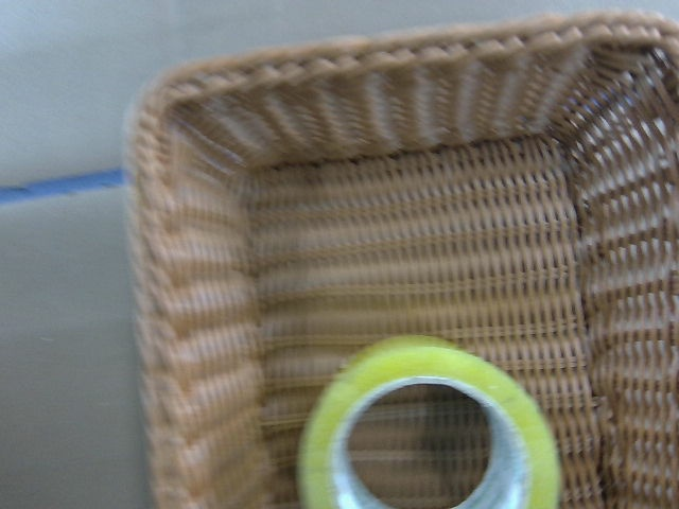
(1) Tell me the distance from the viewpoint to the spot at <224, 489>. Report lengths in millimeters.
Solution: Around 235 mm.
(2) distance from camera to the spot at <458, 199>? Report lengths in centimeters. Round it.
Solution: Estimated at 26 cm.
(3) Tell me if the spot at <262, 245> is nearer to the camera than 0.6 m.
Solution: yes
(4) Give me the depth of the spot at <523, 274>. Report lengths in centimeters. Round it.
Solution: Roughly 26 cm.
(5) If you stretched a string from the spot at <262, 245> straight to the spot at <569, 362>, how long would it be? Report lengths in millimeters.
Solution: Estimated: 170 mm.
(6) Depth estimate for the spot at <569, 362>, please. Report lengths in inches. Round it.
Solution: It's roughly 10 in from the lens.
